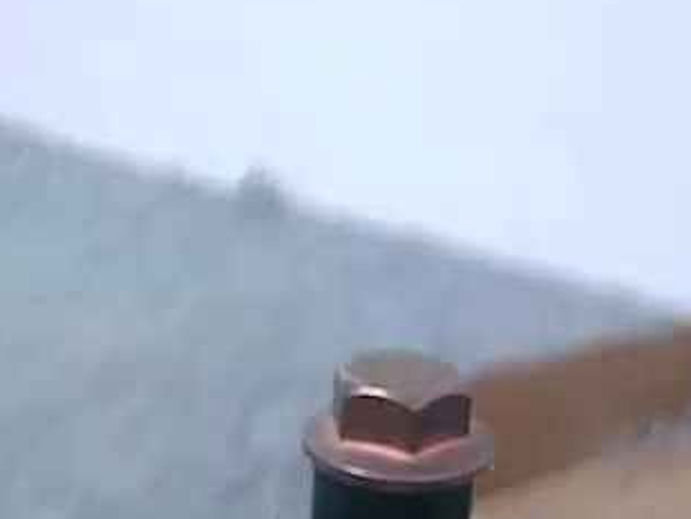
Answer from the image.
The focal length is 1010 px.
1. From this vantage point, how far off is the copper bolt at <396, 417> (inches)? No need to be exact. Number only.
4
2. From this vantage point, how far off is point <443, 419> (inches)? No need to be exact. Number only.
4
3. From this vantage point, how far off is point <229, 343> (inches)? No need to be exact. Number only.
15
4. From this vantage point, how far off is point <124, 63> (inches)? No need to be exact. Number only.
23
5. From this vantage point, how far off is point <383, 343> (inches)? No need to be exact. Number only.
15
6. From this vantage point, how far off is point <683, 482> (inches)? No need to be exact. Number only.
12
7. How far is point <99, 36> from me, looking through this camera (inches)? No need to be exact. Number only.
23
